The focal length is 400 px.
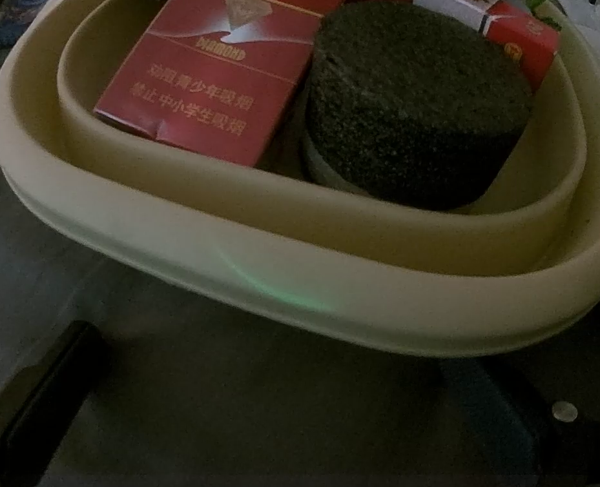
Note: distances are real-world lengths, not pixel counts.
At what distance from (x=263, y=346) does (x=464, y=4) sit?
4.92 inches

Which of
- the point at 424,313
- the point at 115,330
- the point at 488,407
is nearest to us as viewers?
the point at 424,313

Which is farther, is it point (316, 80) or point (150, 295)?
point (150, 295)

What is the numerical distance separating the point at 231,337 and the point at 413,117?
2.95 inches

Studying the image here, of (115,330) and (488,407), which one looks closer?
(488,407)

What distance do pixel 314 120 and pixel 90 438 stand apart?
4.14 inches

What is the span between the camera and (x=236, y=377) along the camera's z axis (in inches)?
4.10

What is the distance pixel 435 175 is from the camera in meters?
0.087

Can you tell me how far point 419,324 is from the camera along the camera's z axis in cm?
6.1

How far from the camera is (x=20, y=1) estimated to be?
0.174m

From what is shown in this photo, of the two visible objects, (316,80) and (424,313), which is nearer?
(424,313)

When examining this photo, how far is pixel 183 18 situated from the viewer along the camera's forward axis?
4.01 inches

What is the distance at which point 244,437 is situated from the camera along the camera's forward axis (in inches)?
3.74

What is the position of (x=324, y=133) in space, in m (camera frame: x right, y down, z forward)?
(0.006, -0.027, 0.096)

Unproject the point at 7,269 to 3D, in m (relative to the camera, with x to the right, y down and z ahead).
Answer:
(-0.099, 0.011, 0.109)

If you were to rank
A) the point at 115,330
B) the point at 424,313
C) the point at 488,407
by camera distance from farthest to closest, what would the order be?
the point at 115,330
the point at 488,407
the point at 424,313

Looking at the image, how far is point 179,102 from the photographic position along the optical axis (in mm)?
97

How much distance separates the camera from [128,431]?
0.092 meters

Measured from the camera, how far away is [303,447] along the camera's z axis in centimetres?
9.5

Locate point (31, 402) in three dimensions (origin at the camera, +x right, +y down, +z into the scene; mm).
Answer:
(-56, 35, 66)

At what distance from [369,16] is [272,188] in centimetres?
6.3

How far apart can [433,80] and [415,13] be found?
37mm

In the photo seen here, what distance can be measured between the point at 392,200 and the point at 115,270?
3.33 inches
